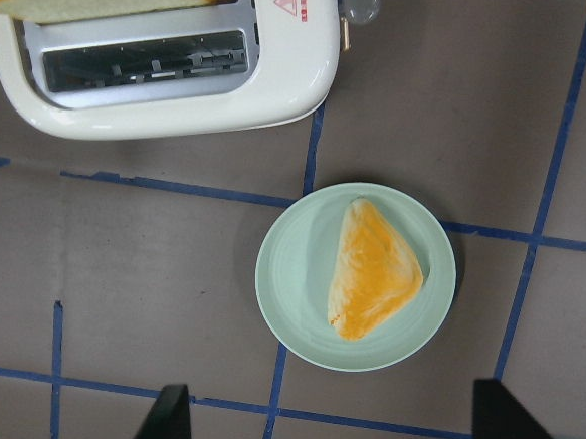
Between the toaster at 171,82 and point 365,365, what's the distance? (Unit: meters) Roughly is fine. 0.34m
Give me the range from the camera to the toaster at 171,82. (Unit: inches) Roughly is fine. 12in
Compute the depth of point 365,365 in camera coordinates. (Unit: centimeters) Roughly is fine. 49cm
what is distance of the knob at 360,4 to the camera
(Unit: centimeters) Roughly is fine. 30cm
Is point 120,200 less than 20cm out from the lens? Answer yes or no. No
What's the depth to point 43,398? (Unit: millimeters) 526mm
